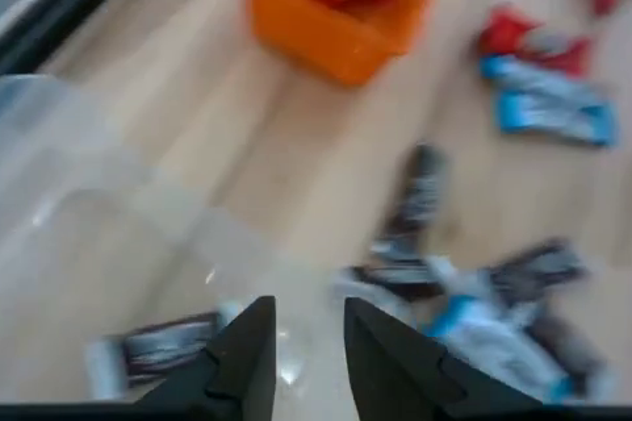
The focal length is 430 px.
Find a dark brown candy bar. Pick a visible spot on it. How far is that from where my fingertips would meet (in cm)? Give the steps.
Where the fingertips would meet: pixel (312, 315), depth ≈ 11.0 cm
Dark brown candy bar: pixel (545, 267), depth ≈ 27.6 cm
Ahead = object depth - fingertip depth = 27.6 - 11.0 = 16.6 cm
Right of the fingertips ≈ 16.8 cm
Down from the fingertips ≈ -0.2 cm
Distance = √(ahead² + right² + down²) = √(16.6² + 16.8² + (-0.2)²) = 23.6 cm
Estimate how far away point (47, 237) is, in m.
0.234
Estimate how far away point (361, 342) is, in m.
0.090
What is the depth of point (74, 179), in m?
0.246
